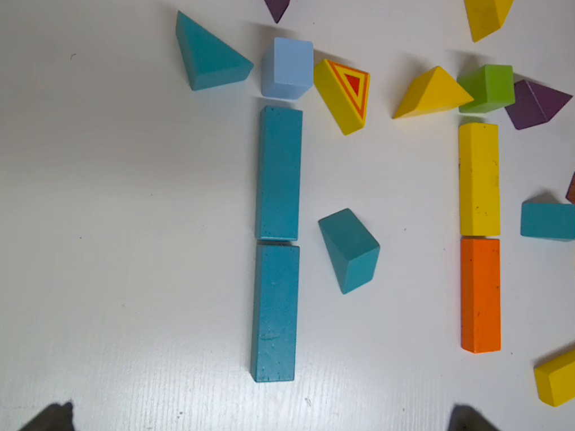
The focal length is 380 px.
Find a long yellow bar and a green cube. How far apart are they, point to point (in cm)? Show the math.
Long yellow bar: at (478, 137), depth ≈ 32.3 cm
Green cube: at (489, 82), depth ≈ 30.8 cm
Offset across the image ≈ 3.9 cm
Depth offset = 32.3 − 30.8 = 1.5 cm
Total distance = √(offset across the image² + depth offset²) = √(3.9² + 1.5²) = 4.2 cm
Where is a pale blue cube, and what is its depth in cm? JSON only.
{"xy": [289, 57], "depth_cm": 25.9}
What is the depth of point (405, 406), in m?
0.309
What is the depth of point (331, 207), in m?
0.297
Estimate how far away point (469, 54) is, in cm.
33.9
